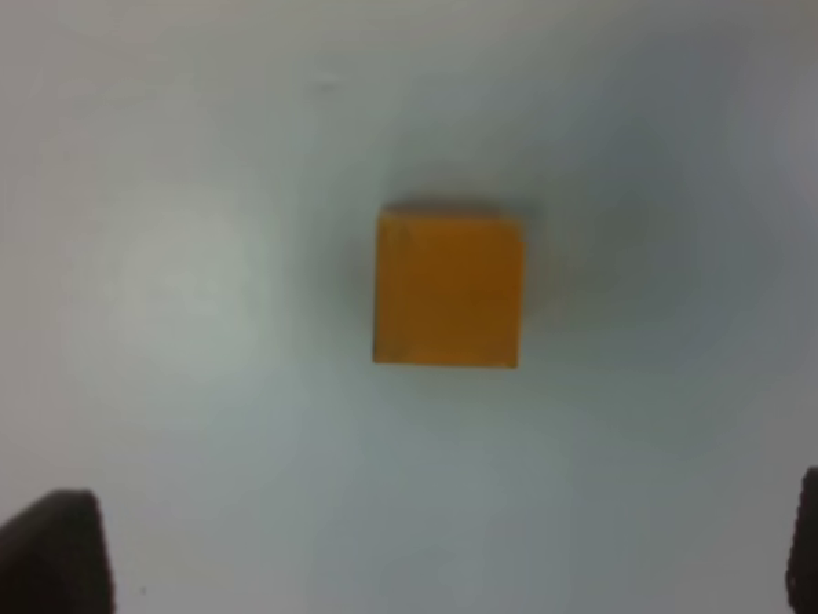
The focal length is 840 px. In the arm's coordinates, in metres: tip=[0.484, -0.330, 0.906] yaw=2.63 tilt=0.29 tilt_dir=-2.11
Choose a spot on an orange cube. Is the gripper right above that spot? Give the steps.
Orange cube: pixel (449, 289)
Where the gripper would land: (406, 378)
Offset right in the picture ≈ 0.012 m
Offset up in the picture ≈ 0.024 m
Picture right, in the arm's axes = (cos(yaw), sin(yaw)) = (cos(2.63), sin(2.63)) = (-0.872, 0.490)
Picture up, in the arm's axes = (-sin(yaw), cos(yaw)) = (-0.490, -0.872)
Move = offset right * picture right + offset up * picture up = 0.012 * (-0.872, 0.490) + 0.024 * (-0.490, -0.872) = (-0.022, -0.015) m
New position = tip + move = (0.484, -0.330) + (-0.022, -0.015) = (0.462, -0.345) m
Length of the move = sqrt((-0.022)^2 + (-0.015)^2) = 0.027 m
Lined up (within 0.02 m)? 0.027 >= 0.02, so no
